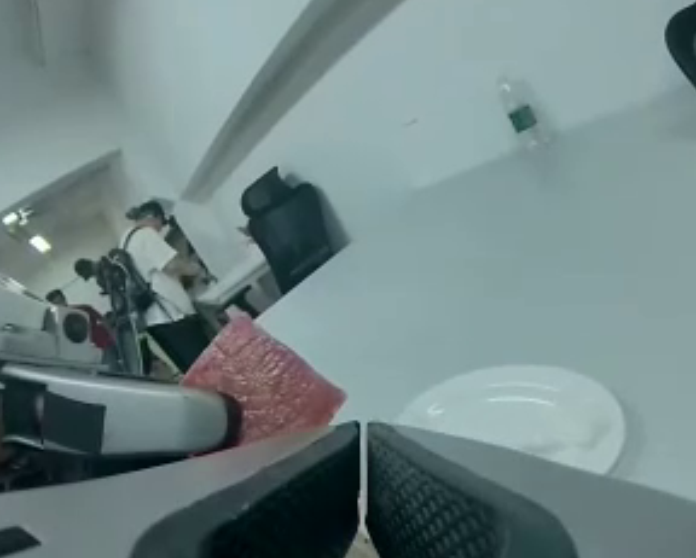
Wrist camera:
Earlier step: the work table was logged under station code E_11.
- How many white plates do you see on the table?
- Just one.
- If I'm looking through this camera, how far away is the point at (269, 378), in cm? Format: JSON
- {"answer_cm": 13.6}
- Is the spot at (153, 49) farther from the camera than the spot at (537, 30)? Format: JSON
- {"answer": true}
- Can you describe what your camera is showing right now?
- A tilted view past two dark textured gripper fingers shows a pale table with a white plate, a clear bottle and a reddish bubble-textured packet, with a black chair and people in the background.
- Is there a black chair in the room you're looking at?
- Yes, there is a black chair beyond the table.
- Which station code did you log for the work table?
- Station code E_11.
- Give the depth of the spot at (426, 332) relative to the camera. [cm] Format: JSON
- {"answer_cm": 43.0}
